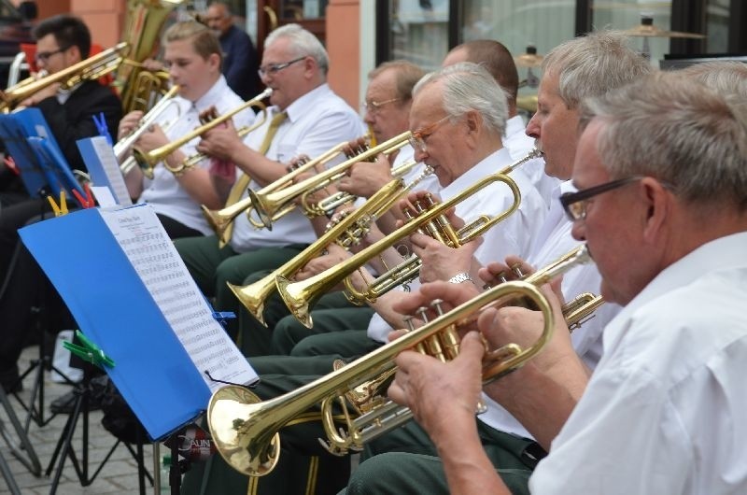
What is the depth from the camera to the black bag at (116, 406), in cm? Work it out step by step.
Edges: (97, 377), (143, 444)
Physical span across the line of sight ≈ 26.5 cm
Span in pixels = √((143 − 97)² + (444 − 377)²) = 81 px
Focal length ≈ 1110 px
Depth = focal length × physical span ÷ span in pixels = 1110 × 26.5 ÷ 81 = 363.1 cm
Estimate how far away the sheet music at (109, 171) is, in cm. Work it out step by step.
Edges: (98, 136), (124, 206)
Physical span across the line of sight ≈ 29.4 cm
Span in pixels = √((124 − 98)² + (206 − 136)²) = 75 px
Depth = focal length × physical span ÷ span in pixels = 1110 × 29.4 ÷ 75 = 435.1 cm
